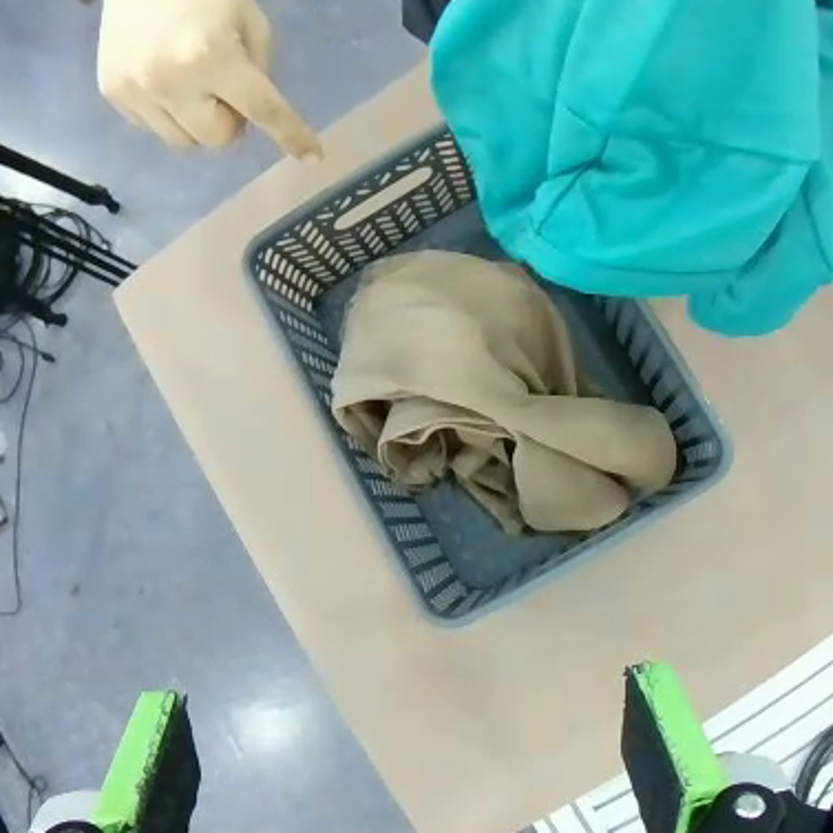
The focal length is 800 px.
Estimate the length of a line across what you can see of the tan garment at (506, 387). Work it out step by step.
True size ≈ 16.1 cm
Endpoints: (407, 487), (564, 330)
Size in the image = √((564 − 407)² + (487 − 330)²) = 222 px
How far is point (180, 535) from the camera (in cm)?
163.6
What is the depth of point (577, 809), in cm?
70.8
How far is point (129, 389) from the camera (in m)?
1.703
